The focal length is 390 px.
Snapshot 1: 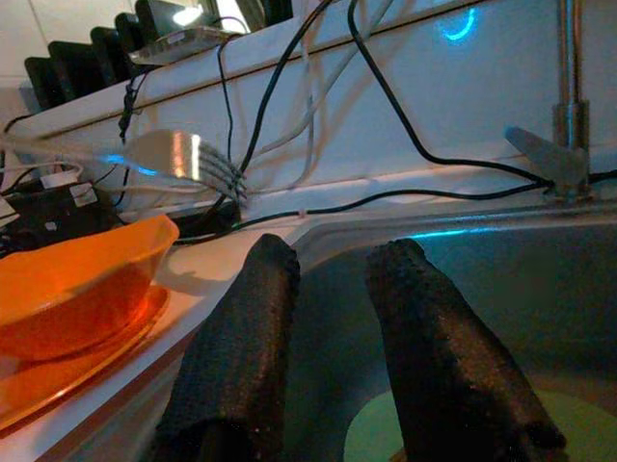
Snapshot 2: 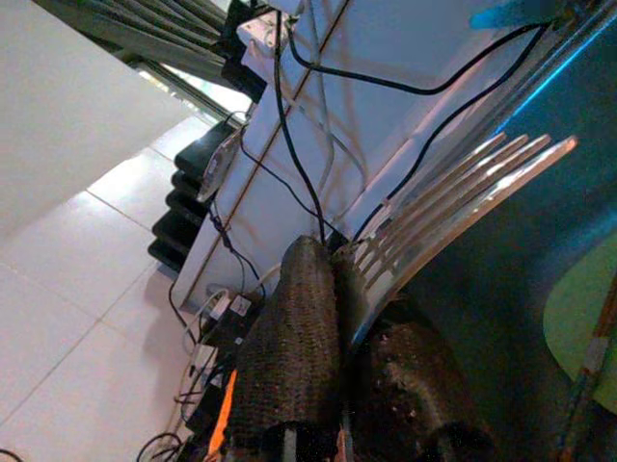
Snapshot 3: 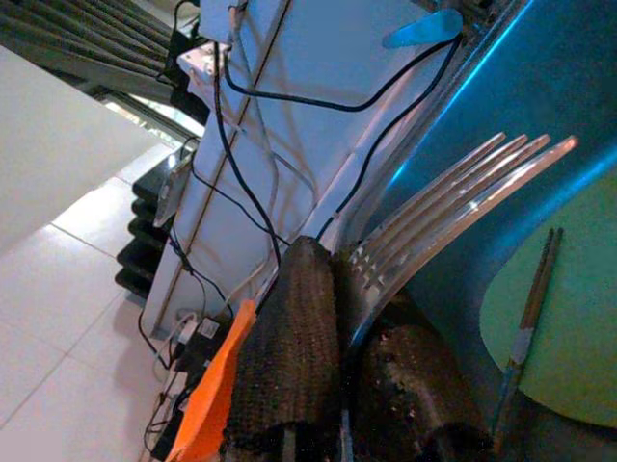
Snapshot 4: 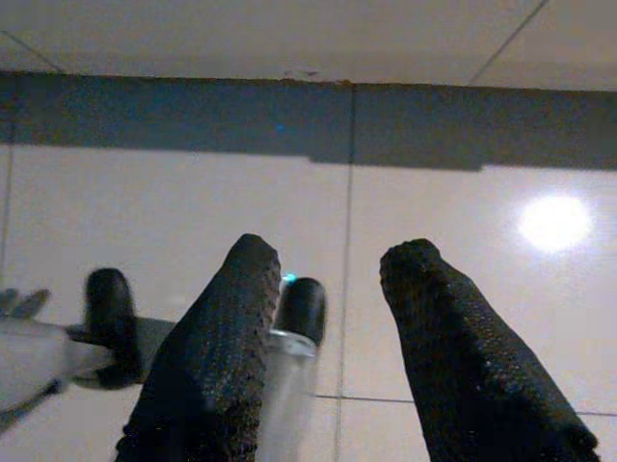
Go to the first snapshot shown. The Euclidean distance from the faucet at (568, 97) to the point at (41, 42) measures 98.8 centimeters.
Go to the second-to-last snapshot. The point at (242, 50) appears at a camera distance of 44.3 centimeters.
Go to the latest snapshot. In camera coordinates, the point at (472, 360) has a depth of 6.2 centimeters.
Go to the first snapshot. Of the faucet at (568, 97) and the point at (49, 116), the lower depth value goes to the faucet at (568, 97).
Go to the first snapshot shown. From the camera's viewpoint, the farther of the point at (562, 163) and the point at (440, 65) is the point at (440, 65).
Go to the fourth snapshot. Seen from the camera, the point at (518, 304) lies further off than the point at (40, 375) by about 19.2 centimeters.
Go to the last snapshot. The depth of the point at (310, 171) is 62.7 centimeters.
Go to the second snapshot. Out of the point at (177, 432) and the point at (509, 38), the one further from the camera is the point at (177, 432).
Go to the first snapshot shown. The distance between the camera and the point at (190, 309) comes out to 32.3 centimeters.
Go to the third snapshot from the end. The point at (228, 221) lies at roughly 73.6 centimeters from the camera.
